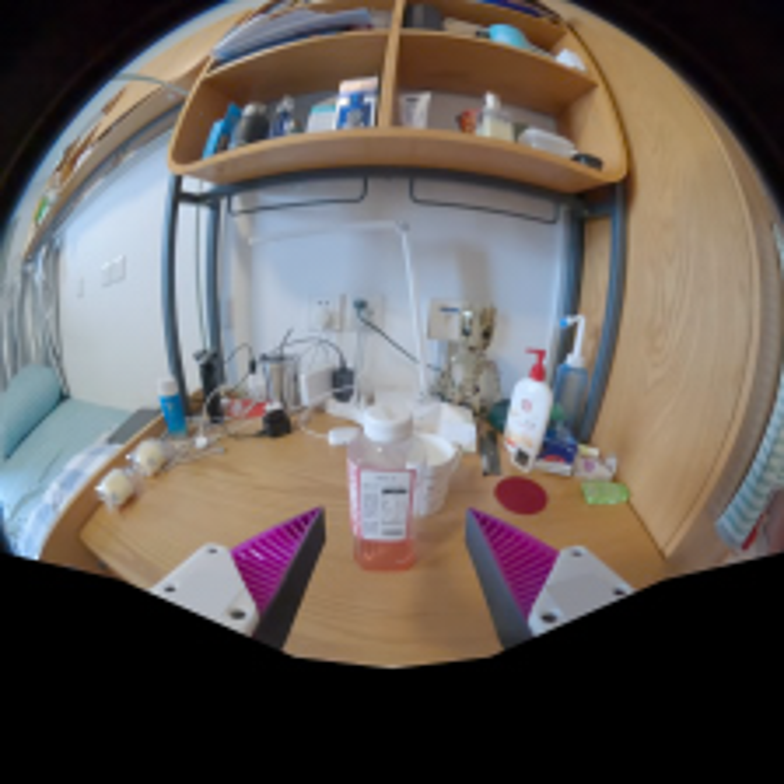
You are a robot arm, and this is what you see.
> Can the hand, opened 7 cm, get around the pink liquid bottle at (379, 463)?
yep
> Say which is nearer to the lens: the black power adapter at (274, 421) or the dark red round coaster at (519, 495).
dark red round coaster
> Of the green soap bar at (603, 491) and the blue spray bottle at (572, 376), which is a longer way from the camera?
blue spray bottle
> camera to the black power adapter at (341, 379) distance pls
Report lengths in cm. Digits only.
61.8
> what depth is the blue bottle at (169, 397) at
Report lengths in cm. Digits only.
45.8
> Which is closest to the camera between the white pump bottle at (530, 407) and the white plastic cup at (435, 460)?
white plastic cup
